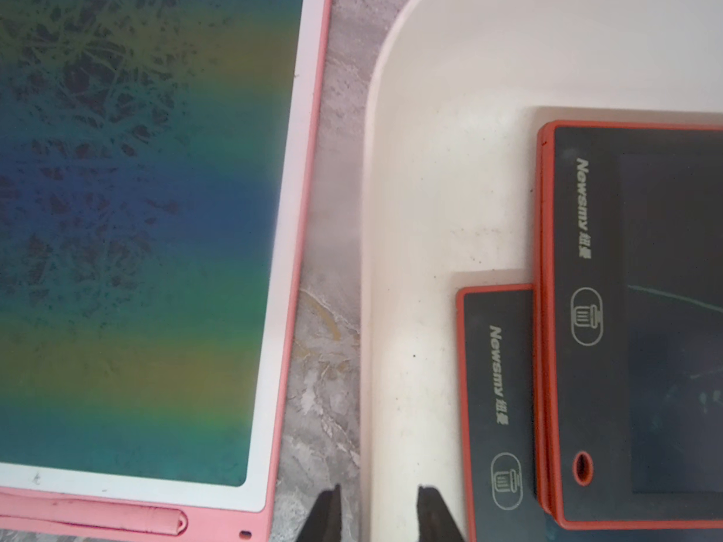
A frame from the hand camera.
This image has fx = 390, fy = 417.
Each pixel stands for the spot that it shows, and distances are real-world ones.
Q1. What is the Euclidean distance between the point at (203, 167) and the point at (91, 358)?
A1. 0.086 m

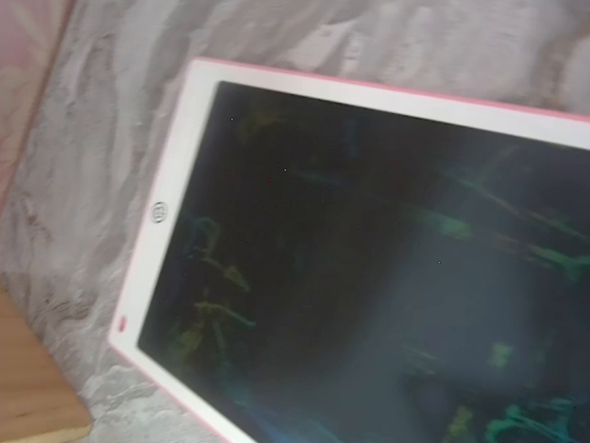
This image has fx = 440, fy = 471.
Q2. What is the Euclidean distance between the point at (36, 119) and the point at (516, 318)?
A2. 0.394 m

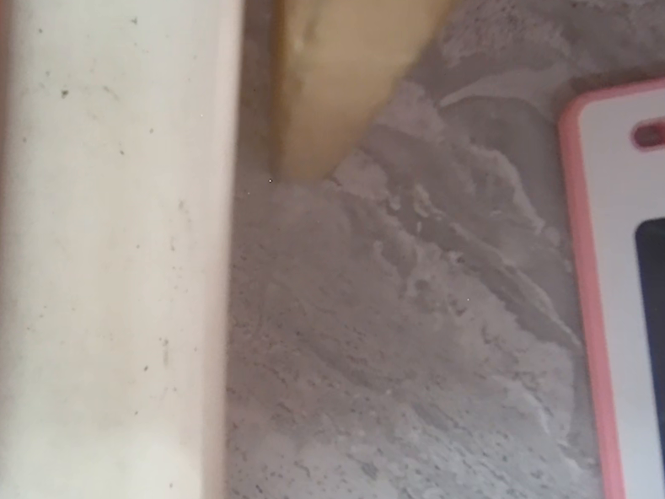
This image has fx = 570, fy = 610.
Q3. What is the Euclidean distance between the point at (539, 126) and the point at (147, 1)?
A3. 0.096 m

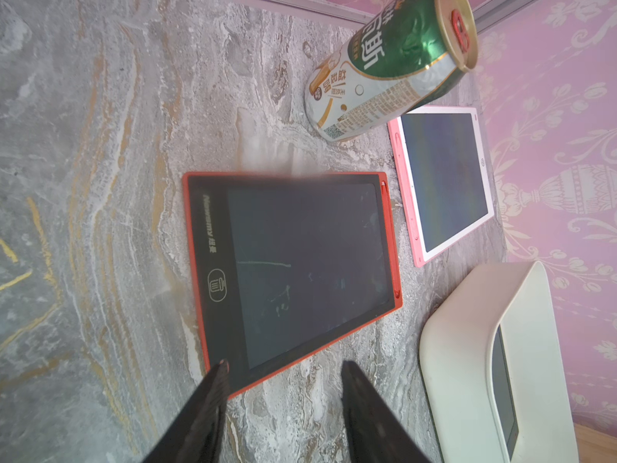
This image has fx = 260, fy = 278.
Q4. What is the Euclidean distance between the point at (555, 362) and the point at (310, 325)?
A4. 0.458 m

